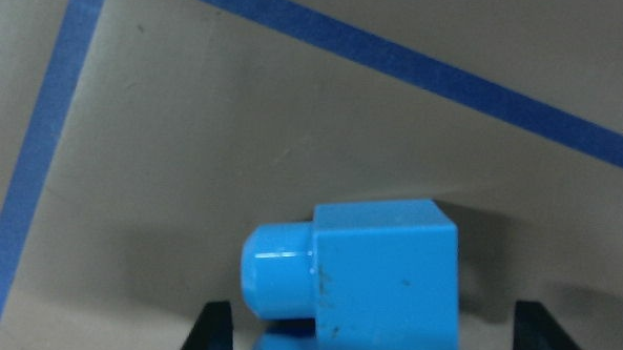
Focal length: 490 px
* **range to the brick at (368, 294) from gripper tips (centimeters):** 5
